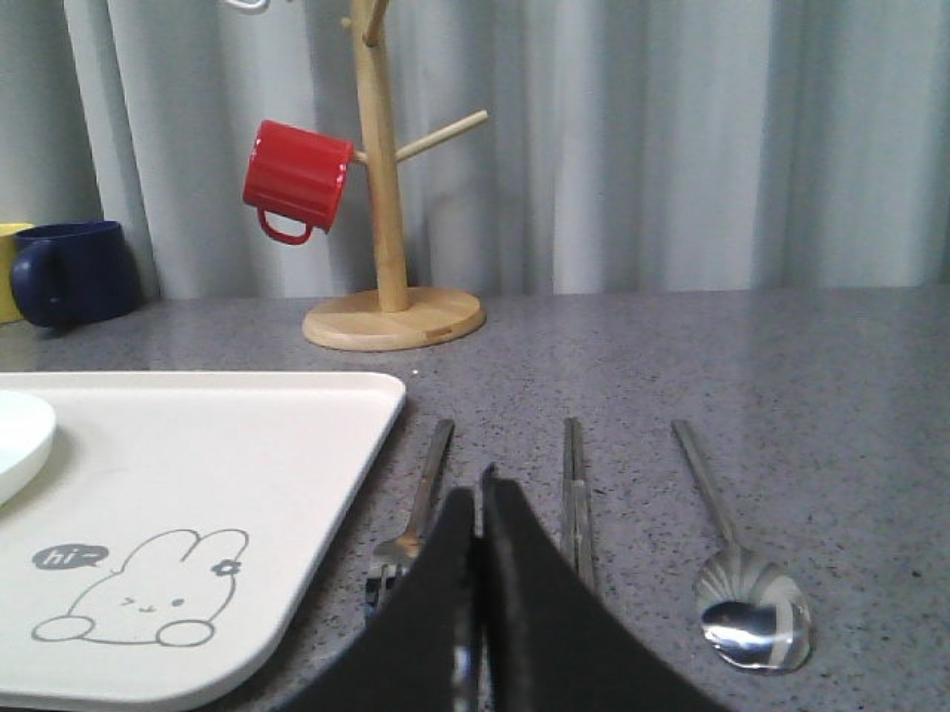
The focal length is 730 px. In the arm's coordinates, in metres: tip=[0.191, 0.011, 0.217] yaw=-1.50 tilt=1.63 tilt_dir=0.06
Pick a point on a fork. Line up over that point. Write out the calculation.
Fork: at (394, 555)
Where the gripper would land: below the image
Offset right in the image ≈ -0.038 m
Offset up in the image ≈ 0.129 m
Image right, in the arm's axes = (cos(yaw), sin(yaw)) = (cos(-1.50), sin(-1.50)) = (0.071, -0.997)
Image up, in the arm's axes = (-sin(yaw), cos(yaw)) = (0.997, 0.071)
Move = offset right × image right + offset up × image up = -0.038 × (0.071, -0.997) + 0.129 × (0.997, 0.071) = (0.126, 0.047) m
New position = tip + move = (0.191, 0.011) + (0.126, 0.047) = (0.317, 0.058) m
Length of the move = √(0.126² + 0.047²) = 0.134 m
Lined up before the move (within 0.02 m)? 0.134 ≥ 0.02, so no
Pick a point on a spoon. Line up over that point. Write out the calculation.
Spoon: at (753, 608)
Where the gripper would land: below the image
Offset right in the image ≈ 0.086 m
Offset up in the image ≈ 0.110 m
Image right, in the arm's axes = (cos(yaw), sin(yaw)) = (cos(-1.50), sin(-1.50)) = (0.071, -0.997)
Image up, in the arm's axes = (-sin(yaw), cos(yaw)) = (0.997, 0.071)
Move = offset right × image right + offset up × image up = 0.086 × (0.071, -0.997) + 0.110 × (0.997, 0.071) = (0.116, -0.078) m
New position = tip + move = (0.191, 0.011) + (0.116, -0.078) = (0.307, -0.067) m
Length of the move = √(0.116² + (-0.078)²) = 0.140 m
Lined up before the move (within 0.02 m)? 0.140 ≥ 0.02, so no
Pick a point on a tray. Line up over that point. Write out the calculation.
Tray: at (164, 548)
Where the gripper would land: below the image
Offset right in the image ≈ -0.141 m
Offset up in the image ≈ 0.169 m
Image right, in the arm's axes = (cos(yaw), sin(yaw)) = (cos(-1.50), sin(-1.50)) = (0.071, -0.997)
Image up, in the arm's axes = (-sin(yaw), cos(yaw)) = (0.997, 0.071)
Move = offset right × image right + offset up × image up = -0.141 × (0.071, -0.997) + 0.169 × (0.997, 0.071) = (0.158, 0.153) m
New position = tip + move = (0.191, 0.011) + (0.158, 0.153) = (0.349, 0.164) m
Length of the move = √(0.158² + 0.153²) = 0.220 m
Lined up before the move (within 0.02 m)? 0.220 ≥ 0.02, so no
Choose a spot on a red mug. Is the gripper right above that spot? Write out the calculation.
Red mug: at (294, 178)
Where the gripper would land: below the image
Offset right in the image ≈ -0.128 m
Offset up in the image ≈ 0.428 m
Image right, in the arm's axes = (cos(yaw), sin(yaw)) = (cos(-1.50), sin(-1.50)) = (0.071, -0.997)
Image up, in the arm's axes = (-sin(yaw), cos(yaw)) = (0.997, 0.071)
Move = offset right × image right + offset up × image up = -0.128 × (0.071, -0.997) + 0.428 × (0.997, 0.071) = (0.418, 0.158) m
New position = tip + move = (0.191, 0.011) + (0.418, 0.158) = (0.609, 0.169) m
Length of the move = √(0.418² + 0.158²) = 0.447 m
Lined up (within 0.02 m)? 0.447 ≥ 0.02, so no
